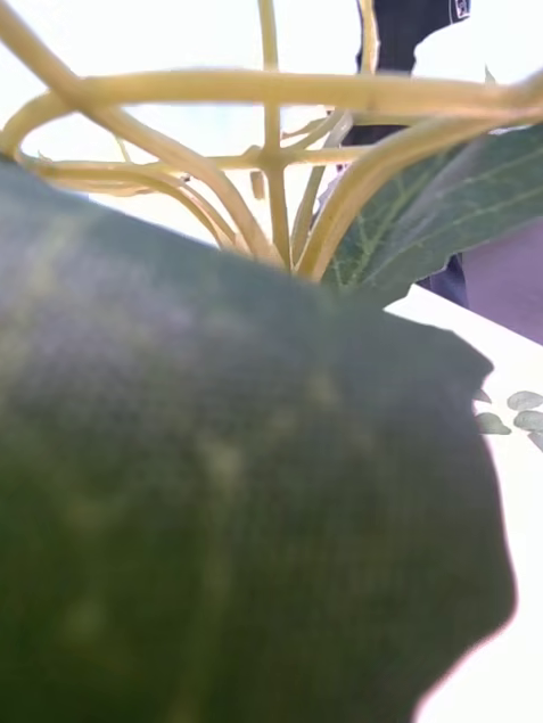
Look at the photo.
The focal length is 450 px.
Estimate the camera's range to pixel 491,323. In m, please. A rough figure will do. Answer: 0.60 m.
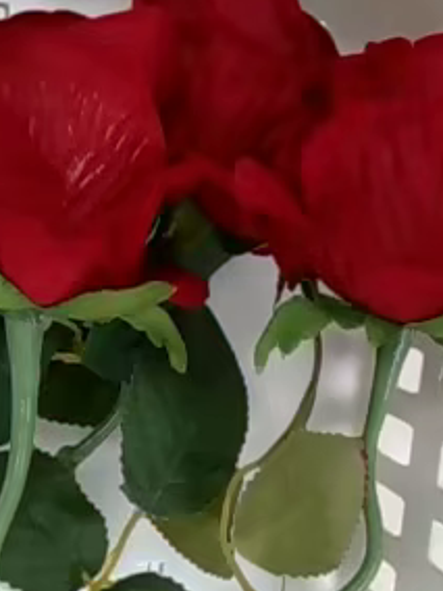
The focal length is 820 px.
Estimate the camera's range to pixel 419,402. In m, please. A rough figure will do. Answer: 0.26 m.
